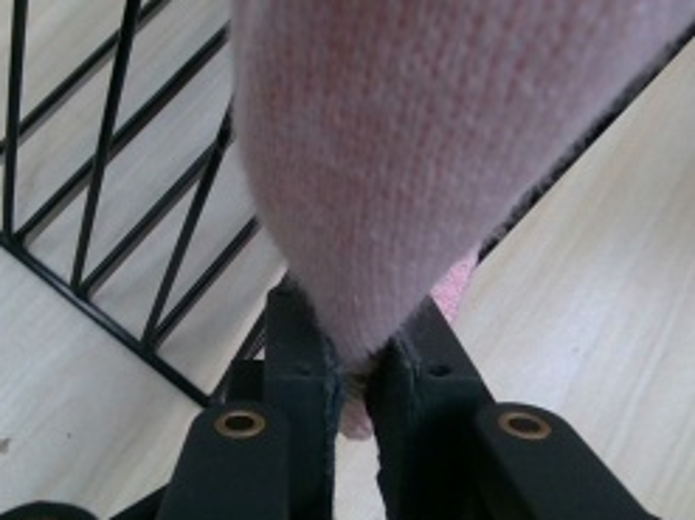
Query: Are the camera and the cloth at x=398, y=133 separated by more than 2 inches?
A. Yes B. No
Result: A
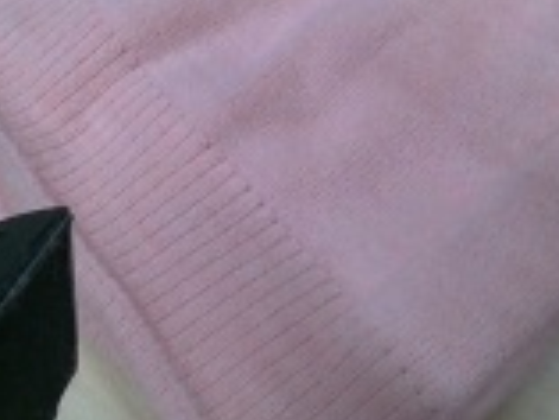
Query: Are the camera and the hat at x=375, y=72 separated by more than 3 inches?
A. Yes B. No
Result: A
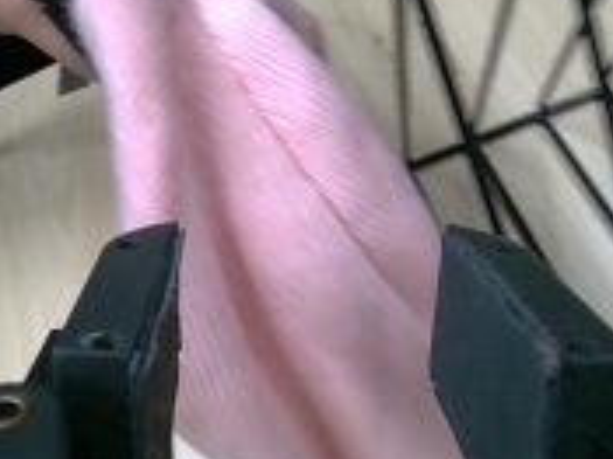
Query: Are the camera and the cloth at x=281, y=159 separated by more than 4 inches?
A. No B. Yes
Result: B
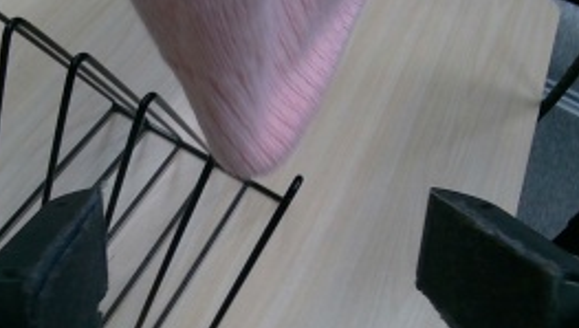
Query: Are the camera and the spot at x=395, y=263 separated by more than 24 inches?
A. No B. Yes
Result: A
